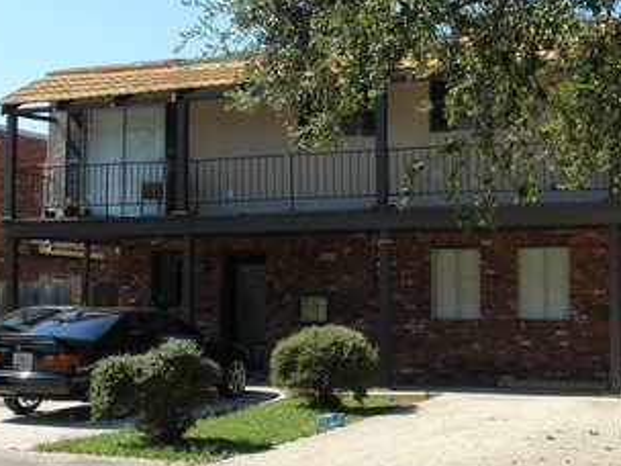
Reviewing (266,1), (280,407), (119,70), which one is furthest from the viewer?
(119,70)

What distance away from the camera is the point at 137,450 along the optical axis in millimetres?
10744

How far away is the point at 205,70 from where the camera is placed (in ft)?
61.4

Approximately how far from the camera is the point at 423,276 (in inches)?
712

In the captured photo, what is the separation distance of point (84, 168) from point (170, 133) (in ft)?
6.44

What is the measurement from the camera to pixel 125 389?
34.8 ft

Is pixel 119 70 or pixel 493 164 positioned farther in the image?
pixel 119 70

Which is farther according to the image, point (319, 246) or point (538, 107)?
point (319, 246)

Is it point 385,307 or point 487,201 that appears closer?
point 487,201

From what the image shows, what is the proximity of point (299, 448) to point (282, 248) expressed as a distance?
28.5ft

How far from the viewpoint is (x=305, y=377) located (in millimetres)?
13654

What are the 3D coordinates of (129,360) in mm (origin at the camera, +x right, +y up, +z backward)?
(-1800, -1287, -10793)

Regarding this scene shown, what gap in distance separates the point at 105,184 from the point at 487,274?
7.76 meters

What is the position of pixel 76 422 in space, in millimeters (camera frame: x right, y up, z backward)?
(-2898, -2368, -13498)

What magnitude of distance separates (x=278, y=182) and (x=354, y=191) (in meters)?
1.51

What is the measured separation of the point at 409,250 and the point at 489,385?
9.11 feet

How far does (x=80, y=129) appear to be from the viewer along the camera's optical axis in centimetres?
2128

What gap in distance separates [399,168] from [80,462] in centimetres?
937

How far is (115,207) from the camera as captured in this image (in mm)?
20359

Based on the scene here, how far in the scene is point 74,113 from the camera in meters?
21.1

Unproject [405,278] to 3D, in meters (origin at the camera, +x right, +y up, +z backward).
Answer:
(1.68, -0.81, -18.26)

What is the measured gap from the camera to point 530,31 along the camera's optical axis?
27.4 ft

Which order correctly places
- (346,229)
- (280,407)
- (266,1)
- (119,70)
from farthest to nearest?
1. (119,70)
2. (346,229)
3. (280,407)
4. (266,1)
